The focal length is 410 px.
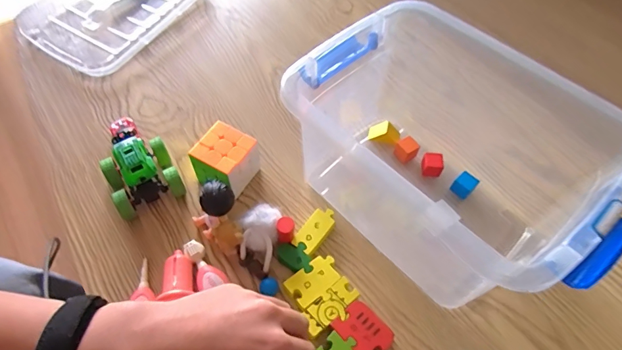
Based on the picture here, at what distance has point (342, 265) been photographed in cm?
44.0

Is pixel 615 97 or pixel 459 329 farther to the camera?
pixel 615 97

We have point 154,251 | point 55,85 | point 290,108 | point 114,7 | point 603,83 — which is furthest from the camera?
point 603,83

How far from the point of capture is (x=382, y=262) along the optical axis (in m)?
0.445

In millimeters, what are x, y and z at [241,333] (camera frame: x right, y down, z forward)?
(-47, 106, 274)

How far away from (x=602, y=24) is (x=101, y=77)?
2014 mm

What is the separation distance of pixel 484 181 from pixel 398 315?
0.644 ft

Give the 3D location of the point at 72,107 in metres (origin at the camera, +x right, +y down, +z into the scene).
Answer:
(-0.325, -0.092, 0.538)

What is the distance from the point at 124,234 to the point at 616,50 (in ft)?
6.925

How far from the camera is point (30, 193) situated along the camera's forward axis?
3.108ft

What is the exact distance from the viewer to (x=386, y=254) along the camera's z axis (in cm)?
45.0

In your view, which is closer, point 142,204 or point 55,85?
point 142,204

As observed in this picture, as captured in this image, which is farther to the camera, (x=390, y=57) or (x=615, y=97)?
(x=615, y=97)

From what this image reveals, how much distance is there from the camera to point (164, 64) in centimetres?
60.5

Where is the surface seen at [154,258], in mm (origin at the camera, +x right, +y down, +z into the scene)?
(-173, 93, 442)

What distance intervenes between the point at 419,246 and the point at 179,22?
0.500 m

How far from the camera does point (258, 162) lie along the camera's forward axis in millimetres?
495

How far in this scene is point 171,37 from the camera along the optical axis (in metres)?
0.639

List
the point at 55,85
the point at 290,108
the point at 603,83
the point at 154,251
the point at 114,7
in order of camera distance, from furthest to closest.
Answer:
the point at 603,83 → the point at 114,7 → the point at 55,85 → the point at 154,251 → the point at 290,108

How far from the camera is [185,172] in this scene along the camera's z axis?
49.3 cm

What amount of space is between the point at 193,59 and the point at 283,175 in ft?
0.788

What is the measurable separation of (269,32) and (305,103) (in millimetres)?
315

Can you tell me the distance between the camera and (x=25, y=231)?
0.931 meters
